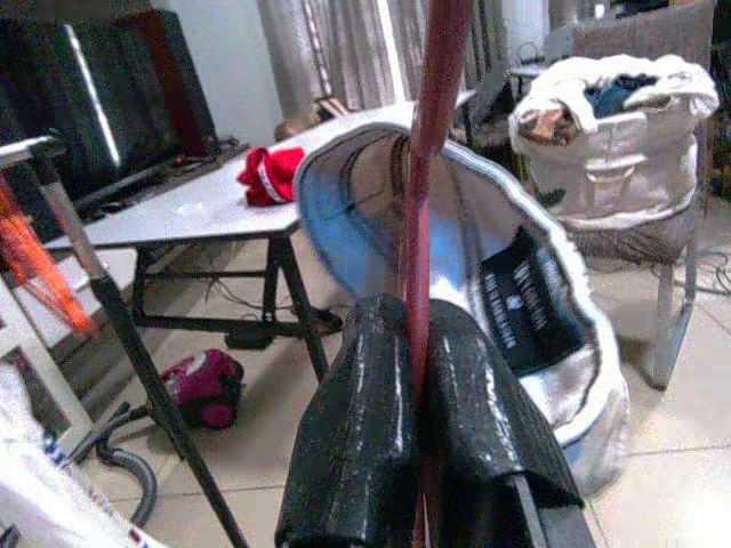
Query: Which is at a greater distance from the camera, pixel x=697, y=17 or pixel x=422, y=198?
Result: pixel x=697, y=17
Query: What's the distance from my viewpoint to pixel x=593, y=81? Use inches.
Result: 38.7
Query: Depth estimate for pixel x=577, y=211, please. Use inches.
Result: 41.5
Query: Distance of pixel x=687, y=369 from the lens? Use inches.
Result: 43.8
Query: Along the viewing direction, how far away is pixel x=149, y=493? Use inches.
Result: 43.1
